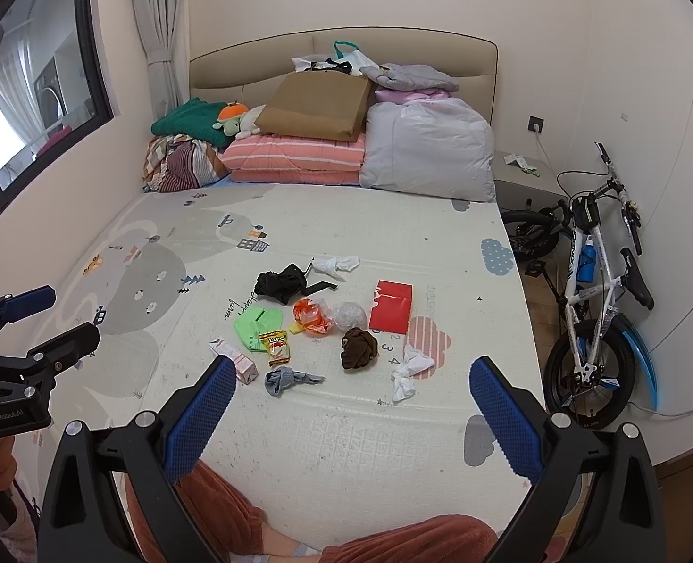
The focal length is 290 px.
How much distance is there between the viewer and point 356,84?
3.025ft

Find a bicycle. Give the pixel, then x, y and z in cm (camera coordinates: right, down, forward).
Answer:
(594,277), at (97.1, -1.0, 83.1)

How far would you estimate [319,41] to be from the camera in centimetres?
105.5

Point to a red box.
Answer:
[392,306]

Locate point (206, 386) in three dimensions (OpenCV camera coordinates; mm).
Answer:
(-50, 37, 90)

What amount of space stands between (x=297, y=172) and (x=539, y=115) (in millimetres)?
1322

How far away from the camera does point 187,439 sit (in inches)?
2.87

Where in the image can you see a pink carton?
(234, 354)

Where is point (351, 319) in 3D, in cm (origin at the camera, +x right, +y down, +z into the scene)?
(1.1, 8.1, 61.7)

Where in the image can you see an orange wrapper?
(310,316)

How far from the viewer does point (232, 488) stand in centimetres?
41.3

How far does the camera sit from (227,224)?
95.5 cm

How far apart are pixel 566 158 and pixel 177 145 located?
82.61 inches

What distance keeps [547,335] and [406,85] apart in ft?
4.05

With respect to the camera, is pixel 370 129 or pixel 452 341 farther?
pixel 370 129

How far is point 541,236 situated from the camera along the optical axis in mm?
1134

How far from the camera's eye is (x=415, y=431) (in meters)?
0.49

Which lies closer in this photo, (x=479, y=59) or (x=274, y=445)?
(x=274, y=445)

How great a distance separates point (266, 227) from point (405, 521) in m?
0.90

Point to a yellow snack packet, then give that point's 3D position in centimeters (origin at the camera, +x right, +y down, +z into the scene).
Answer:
(276,347), at (-15.3, 14.3, 60.9)

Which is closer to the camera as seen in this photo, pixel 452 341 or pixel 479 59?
pixel 452 341

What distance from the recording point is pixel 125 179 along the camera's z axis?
1142 millimetres
